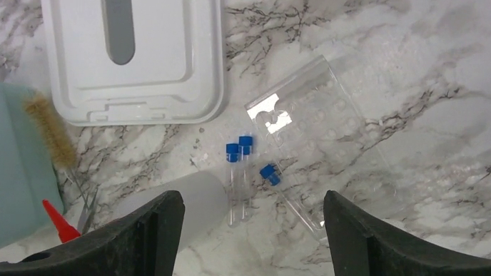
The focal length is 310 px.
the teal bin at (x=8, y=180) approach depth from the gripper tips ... 109 millimeters
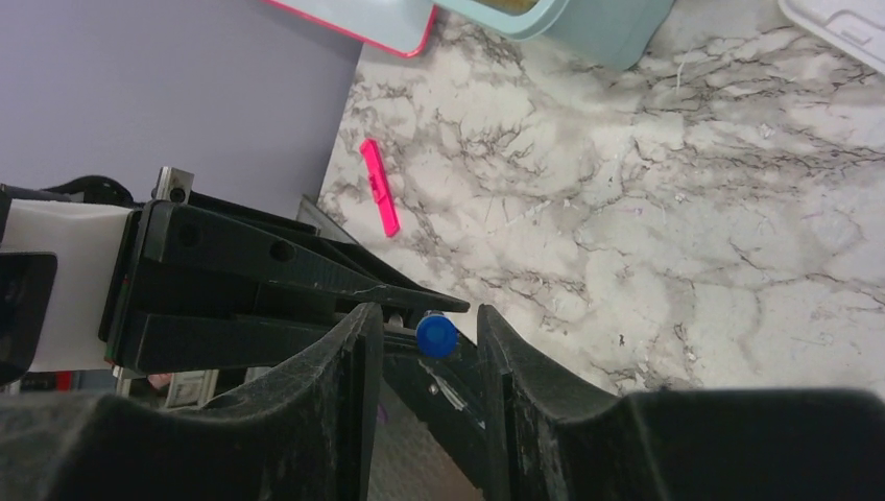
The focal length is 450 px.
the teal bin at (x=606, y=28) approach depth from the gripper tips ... 251 millimeters
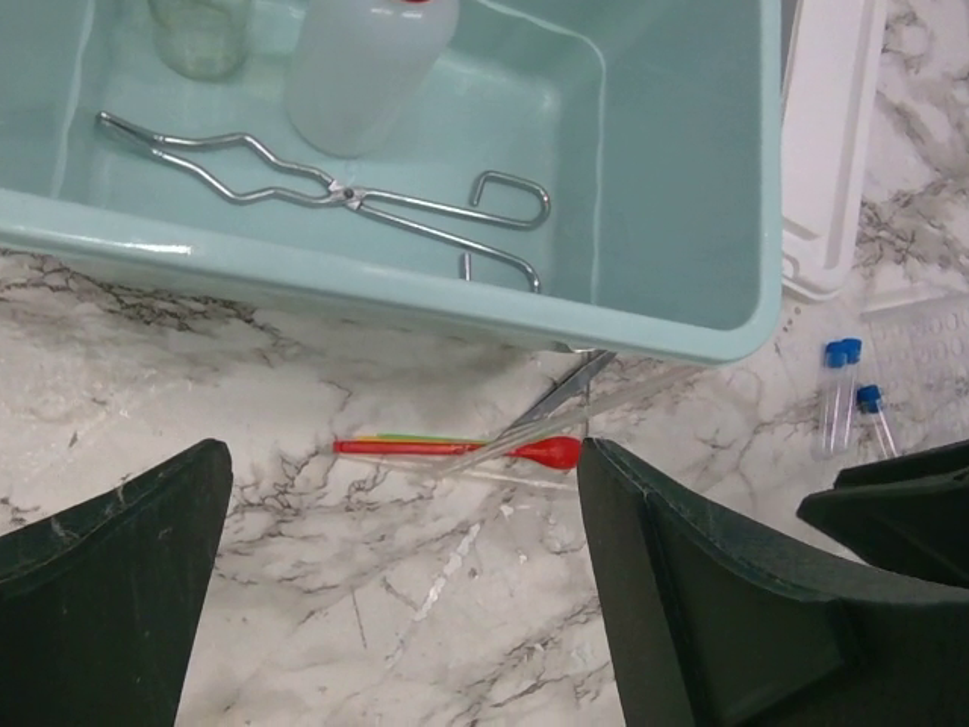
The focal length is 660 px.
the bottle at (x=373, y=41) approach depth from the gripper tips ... 184 millimeters
